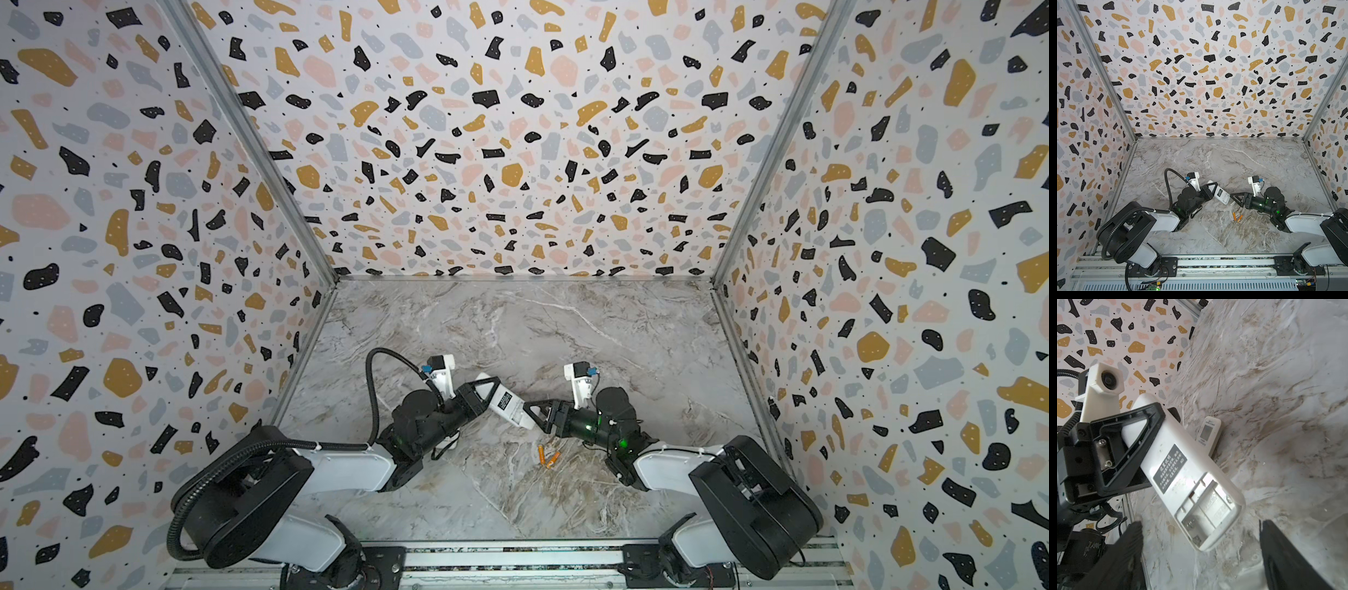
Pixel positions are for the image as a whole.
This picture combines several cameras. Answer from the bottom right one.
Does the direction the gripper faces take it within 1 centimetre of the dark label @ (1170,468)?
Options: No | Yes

No

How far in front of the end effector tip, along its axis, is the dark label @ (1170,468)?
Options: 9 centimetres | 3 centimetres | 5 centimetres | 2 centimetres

5 centimetres

